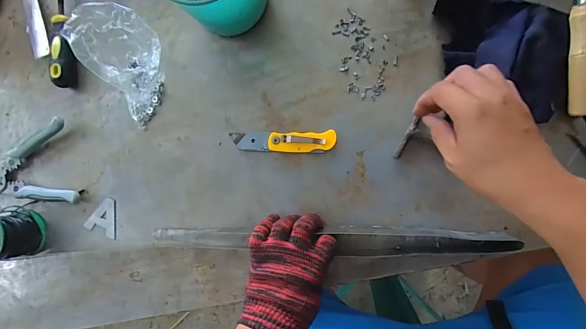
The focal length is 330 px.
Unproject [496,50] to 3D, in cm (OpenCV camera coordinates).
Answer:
(24.3, -13.6, 38.8)

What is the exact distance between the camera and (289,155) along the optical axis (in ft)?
1.463

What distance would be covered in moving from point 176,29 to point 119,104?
0.141 metres

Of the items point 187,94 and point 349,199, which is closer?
point 349,199

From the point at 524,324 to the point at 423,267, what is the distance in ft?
0.547

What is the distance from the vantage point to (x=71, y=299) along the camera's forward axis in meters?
0.479

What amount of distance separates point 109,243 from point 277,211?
0.828ft

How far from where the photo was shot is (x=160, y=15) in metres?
0.499

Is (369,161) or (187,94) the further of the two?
(187,94)

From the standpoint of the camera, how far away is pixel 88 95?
50.5 centimetres

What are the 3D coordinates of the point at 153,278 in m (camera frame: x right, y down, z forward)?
(-0.199, 0.162, 0.468)

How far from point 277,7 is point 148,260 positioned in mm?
407

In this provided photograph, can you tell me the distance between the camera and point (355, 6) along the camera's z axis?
0.446 m

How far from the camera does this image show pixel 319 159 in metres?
0.439

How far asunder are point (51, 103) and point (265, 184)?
14.40 inches

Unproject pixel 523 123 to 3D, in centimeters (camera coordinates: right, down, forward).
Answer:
(19.2, -3.4, 27.0)

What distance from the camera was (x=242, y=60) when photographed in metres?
0.469

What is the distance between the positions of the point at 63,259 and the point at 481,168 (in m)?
0.557

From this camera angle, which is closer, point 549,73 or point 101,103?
point 549,73

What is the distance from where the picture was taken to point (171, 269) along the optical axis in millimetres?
463

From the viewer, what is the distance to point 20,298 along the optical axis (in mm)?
491
